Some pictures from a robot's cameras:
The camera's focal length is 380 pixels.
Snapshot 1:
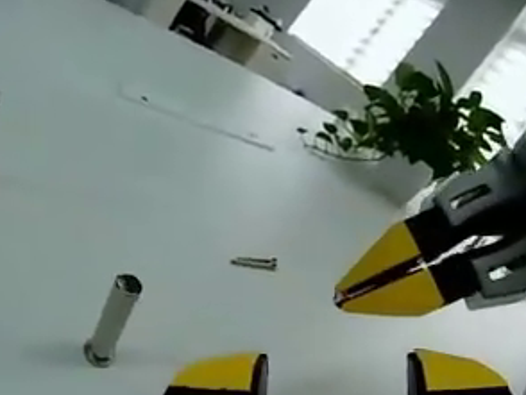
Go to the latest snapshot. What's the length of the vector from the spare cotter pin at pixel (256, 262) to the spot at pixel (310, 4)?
about 4.49 meters
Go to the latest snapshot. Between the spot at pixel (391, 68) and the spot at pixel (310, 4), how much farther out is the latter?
about 1.02 meters
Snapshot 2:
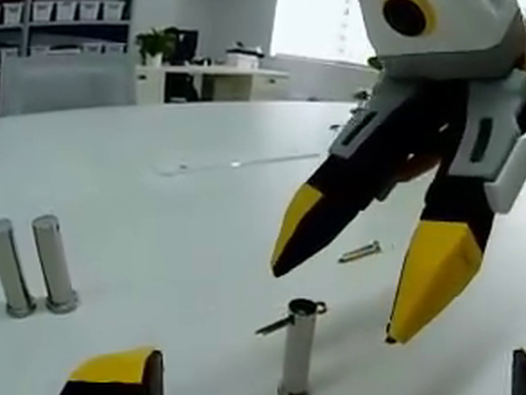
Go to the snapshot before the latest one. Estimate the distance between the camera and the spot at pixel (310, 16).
about 4.09 meters
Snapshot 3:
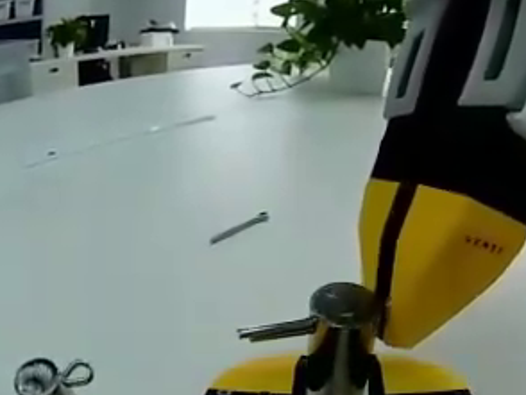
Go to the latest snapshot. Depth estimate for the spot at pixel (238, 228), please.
about 0.26 meters
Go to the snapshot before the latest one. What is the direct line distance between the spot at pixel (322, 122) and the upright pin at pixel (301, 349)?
about 0.90 meters
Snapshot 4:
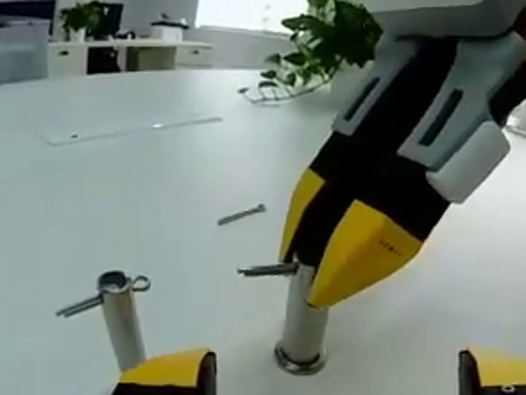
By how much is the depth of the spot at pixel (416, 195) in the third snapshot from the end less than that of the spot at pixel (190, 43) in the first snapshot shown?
0.52 meters
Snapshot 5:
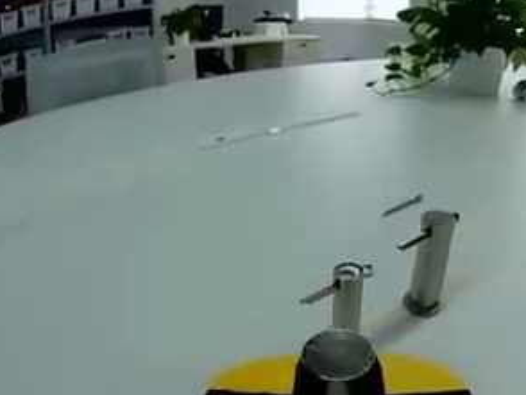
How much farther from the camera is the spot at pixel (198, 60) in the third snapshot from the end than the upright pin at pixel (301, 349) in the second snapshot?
3.14 meters
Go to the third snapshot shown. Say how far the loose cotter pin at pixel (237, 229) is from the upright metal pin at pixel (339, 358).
about 0.17 meters
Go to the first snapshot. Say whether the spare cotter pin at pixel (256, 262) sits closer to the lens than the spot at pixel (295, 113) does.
yes
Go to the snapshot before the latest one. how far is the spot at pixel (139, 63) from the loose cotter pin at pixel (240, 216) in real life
about 3.80 meters
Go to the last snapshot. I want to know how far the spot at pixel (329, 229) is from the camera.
about 0.31 meters
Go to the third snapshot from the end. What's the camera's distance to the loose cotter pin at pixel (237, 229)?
about 0.26 meters
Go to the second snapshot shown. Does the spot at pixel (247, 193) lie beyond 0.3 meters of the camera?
yes
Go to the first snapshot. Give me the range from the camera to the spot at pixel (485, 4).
about 2.43 meters
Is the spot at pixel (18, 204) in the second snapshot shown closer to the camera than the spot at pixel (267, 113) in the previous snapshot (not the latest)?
yes
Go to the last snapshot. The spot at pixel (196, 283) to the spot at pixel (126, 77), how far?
about 0.93 meters
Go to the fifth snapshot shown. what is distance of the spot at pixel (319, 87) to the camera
about 0.89 meters
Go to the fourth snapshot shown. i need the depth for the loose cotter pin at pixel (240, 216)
about 0.32 meters
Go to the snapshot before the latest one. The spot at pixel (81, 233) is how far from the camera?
about 0.27 meters
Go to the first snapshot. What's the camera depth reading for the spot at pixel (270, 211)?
about 0.47 meters
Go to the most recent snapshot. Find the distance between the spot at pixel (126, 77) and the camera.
about 1.02 meters
